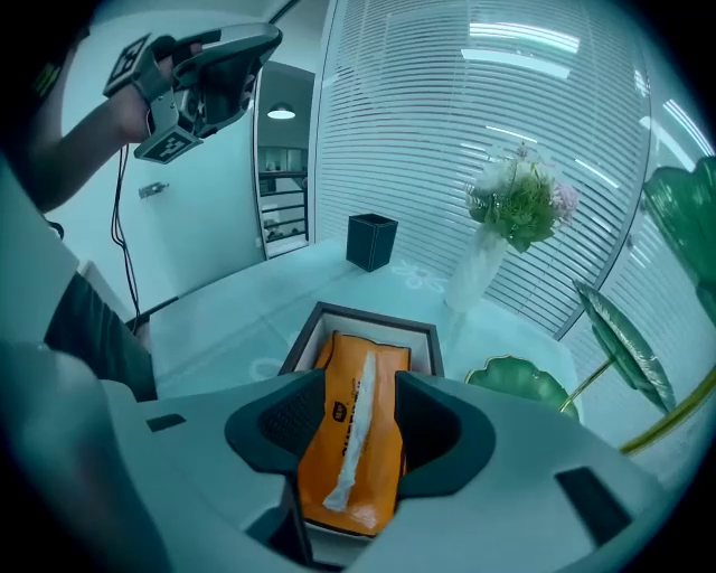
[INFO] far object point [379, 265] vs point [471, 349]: point [379, 265]
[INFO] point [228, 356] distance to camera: 9 in
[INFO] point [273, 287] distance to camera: 15 in
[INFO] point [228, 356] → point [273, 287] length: 8 in
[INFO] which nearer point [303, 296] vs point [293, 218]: point [303, 296]
